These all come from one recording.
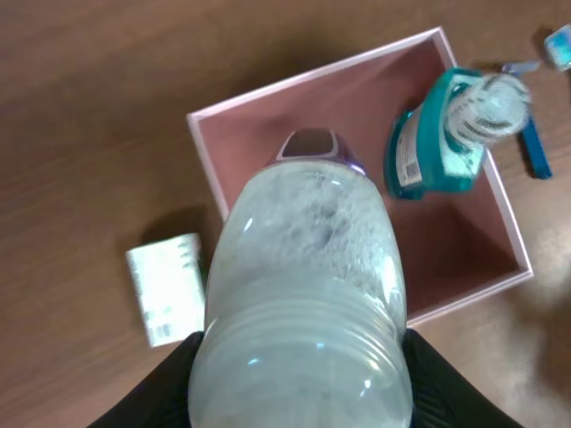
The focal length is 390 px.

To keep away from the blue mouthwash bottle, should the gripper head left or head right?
left
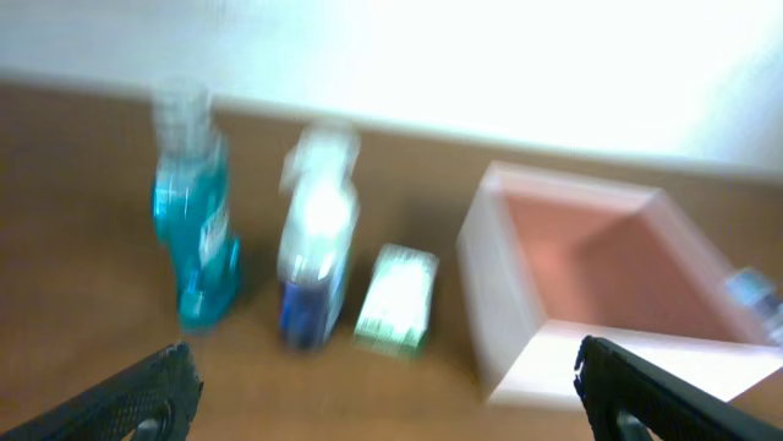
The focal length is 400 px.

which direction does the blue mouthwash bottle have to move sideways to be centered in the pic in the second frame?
right
